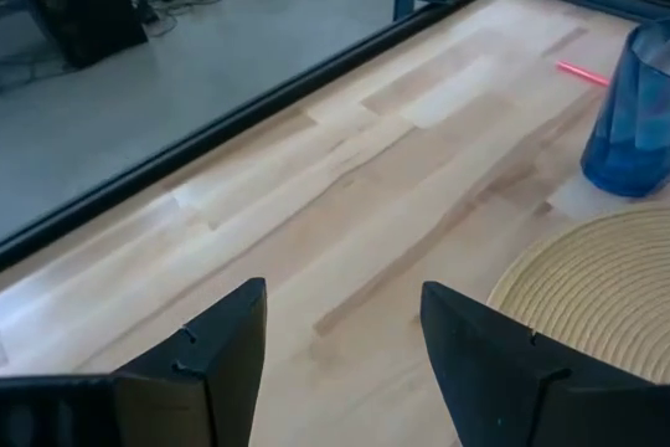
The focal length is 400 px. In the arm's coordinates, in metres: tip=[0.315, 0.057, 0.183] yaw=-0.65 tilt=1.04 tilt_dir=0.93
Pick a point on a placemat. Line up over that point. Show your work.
Placemat: at (606, 279)
Where the gripper would land: (336, 445)
Offset right in the picture ≈ 0.202 m
Offset up in the picture ≈ 0.102 m
Picture right, in the arm's axes = (cos(yaw), sin(yaw)) = (cos(-0.65), sin(-0.65)) = (0.796, -0.605)
Picture up, in the arm's axes = (-sin(yaw), cos(yaw)) = (0.605, 0.796)
Move = offset right × picture right + offset up × picture up = 0.202 × (0.796, -0.605) + 0.102 × (0.605, 0.796) = (0.223, -0.041) m
Target = tip + move = (0.315, 0.057) + (0.223, -0.041) = (0.538, 0.016) m
Distance to move = √(0.223² + (-0.041)²) = 0.227 m
Lined up before the move (within 0.02 m)? 0.227 ≥ 0.02, so no
